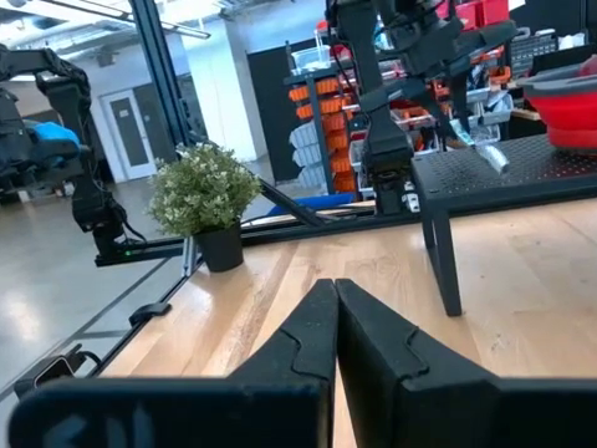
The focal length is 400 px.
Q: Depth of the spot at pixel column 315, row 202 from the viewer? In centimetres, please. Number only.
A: 274.9
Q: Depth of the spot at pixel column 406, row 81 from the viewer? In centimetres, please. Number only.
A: 48.4
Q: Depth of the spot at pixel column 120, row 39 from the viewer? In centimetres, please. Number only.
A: 469.4
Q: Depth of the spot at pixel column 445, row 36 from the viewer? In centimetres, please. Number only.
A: 44.1
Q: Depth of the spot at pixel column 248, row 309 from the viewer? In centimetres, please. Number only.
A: 55.0
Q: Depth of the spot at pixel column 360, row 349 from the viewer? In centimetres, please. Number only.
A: 7.6
